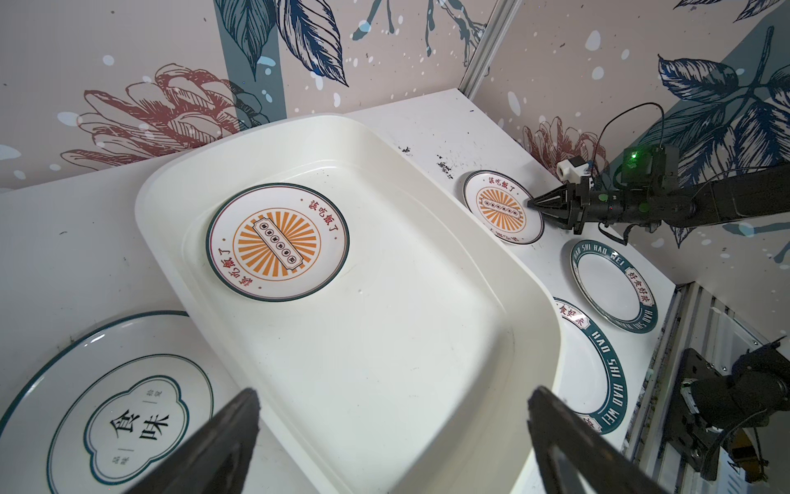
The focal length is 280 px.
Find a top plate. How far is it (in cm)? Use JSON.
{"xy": [495, 196], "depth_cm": 59.2}
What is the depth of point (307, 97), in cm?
53.3
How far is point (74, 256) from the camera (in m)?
0.314
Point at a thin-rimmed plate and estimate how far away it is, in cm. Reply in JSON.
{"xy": [613, 285], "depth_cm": 54.3}
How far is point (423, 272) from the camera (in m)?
0.432
